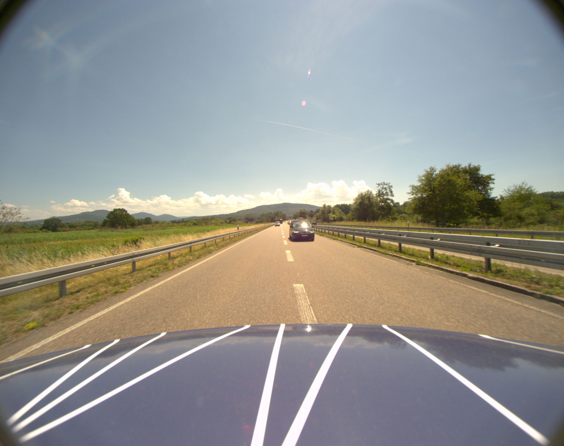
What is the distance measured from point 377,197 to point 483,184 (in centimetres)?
2569

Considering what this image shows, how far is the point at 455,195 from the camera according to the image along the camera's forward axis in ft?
93.3

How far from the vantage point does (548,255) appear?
447 cm

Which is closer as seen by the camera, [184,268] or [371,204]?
[184,268]

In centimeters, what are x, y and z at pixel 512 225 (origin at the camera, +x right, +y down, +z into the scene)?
(4521, 1, 3907)

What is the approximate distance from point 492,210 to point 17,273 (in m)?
56.0

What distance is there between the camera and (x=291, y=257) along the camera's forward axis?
363 inches

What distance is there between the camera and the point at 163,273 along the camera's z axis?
6.61 meters

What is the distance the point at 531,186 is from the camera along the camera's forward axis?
45059 millimetres

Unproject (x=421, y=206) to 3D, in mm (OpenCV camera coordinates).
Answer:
(21471, -2956, 30682)

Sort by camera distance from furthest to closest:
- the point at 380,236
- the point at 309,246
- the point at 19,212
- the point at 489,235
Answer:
the point at 489,235
the point at 19,212
the point at 309,246
the point at 380,236

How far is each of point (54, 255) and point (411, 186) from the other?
4486 centimetres

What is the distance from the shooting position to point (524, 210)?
40.8 metres

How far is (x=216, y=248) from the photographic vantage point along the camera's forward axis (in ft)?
42.1

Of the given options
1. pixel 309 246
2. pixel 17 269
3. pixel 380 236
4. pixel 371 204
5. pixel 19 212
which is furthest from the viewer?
pixel 371 204

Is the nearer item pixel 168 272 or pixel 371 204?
pixel 168 272

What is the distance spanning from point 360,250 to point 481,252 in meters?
5.95

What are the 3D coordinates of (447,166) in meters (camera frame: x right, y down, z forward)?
(25.10, -8.96, 30.24)

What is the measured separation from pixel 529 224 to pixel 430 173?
2472 cm

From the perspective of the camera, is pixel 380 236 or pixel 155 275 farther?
pixel 380 236

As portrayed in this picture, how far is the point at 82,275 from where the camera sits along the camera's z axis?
4570mm

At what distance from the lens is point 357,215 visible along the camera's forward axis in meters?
63.3

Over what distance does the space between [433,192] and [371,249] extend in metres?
27.5
